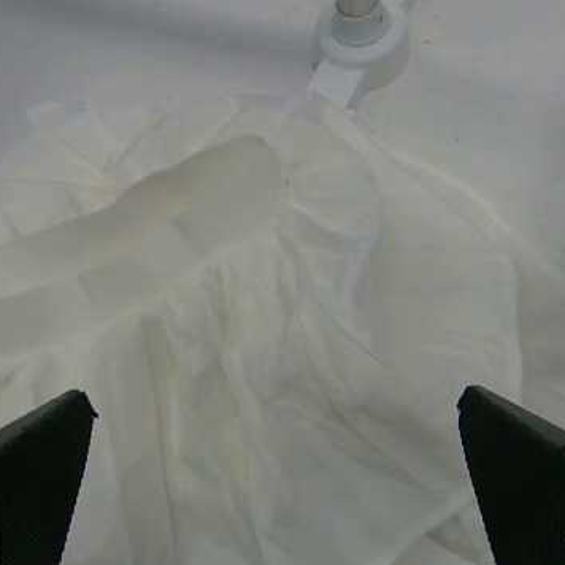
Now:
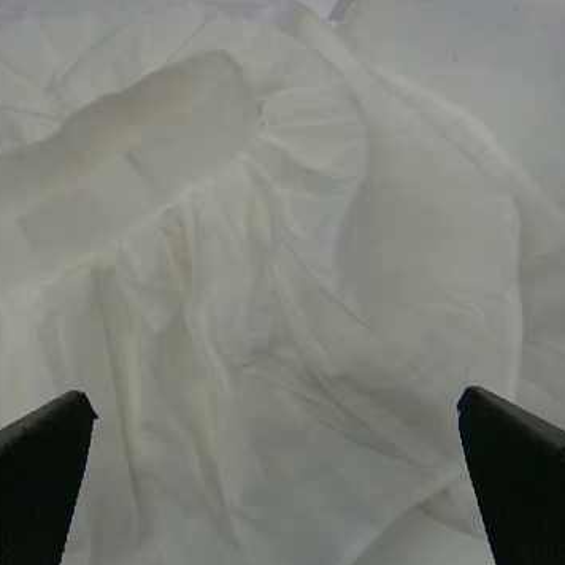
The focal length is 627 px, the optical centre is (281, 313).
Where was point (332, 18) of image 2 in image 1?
[349, 107]
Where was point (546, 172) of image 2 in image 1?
[540, 235]
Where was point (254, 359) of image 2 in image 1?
[282, 393]
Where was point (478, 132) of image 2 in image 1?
[478, 202]
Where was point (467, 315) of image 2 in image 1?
[473, 361]
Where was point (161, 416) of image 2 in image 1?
[197, 451]
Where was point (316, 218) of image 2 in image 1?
[336, 271]
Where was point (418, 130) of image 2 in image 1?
[425, 201]
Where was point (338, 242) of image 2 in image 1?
[355, 290]
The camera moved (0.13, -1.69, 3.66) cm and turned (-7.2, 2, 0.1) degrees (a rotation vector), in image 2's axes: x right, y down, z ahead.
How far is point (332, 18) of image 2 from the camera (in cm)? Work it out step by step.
In image 1: (349, 107)
Lens distortion: small
Without the rotation = (349, 107) rotated by (7.2, -2, -0.1) degrees = (329, 16)
Parallax in x = 329 - 332 = -3 px, too small to triangulate
Depth by eye ~ 32.8 cm
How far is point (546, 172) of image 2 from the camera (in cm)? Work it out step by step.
In image 1: (540, 235)
Lens distortion: small
Without the rotation = (540, 235) rotated by (7.2, -2, -0.1) degrees = (520, 155)
Parallax in x = 520 - 546 = -26 px
Pixels from centre = 520 - 281 = 239 px
Depth = (focal length * move right - pixels from centre * move ahead) / parallax = (627 * 0.13 - 239 * 3.66) / (-26) = (81.51 - 874.74) / (-26) = -793.23 / (-26) = 30.5 cm
